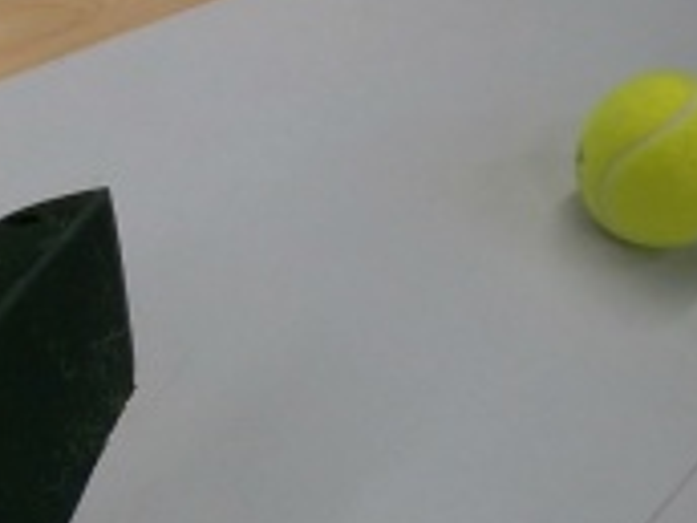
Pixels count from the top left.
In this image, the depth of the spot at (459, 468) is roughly 27 centimeters.
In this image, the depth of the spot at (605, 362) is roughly 31 centimeters.
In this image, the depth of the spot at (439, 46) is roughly 44 centimeters.
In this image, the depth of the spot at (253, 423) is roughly 28 centimeters.
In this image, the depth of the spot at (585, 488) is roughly 27 centimeters.
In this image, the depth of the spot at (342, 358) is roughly 30 centimeters.
